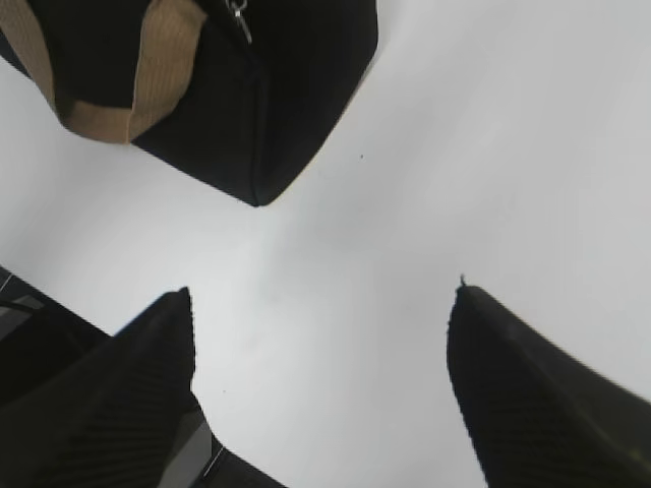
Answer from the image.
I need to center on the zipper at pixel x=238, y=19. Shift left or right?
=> left
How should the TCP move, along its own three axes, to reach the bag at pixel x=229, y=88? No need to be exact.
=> left 4 centimetres, up 3 centimetres and forward 15 centimetres
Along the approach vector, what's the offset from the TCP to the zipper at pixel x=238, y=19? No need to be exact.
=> 13 centimetres
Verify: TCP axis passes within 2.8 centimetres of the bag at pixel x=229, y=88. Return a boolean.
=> false
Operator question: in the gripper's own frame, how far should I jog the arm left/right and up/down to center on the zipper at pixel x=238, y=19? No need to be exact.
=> left 3 centimetres and up 6 centimetres
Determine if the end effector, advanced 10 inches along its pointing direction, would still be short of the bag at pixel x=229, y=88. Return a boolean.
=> false
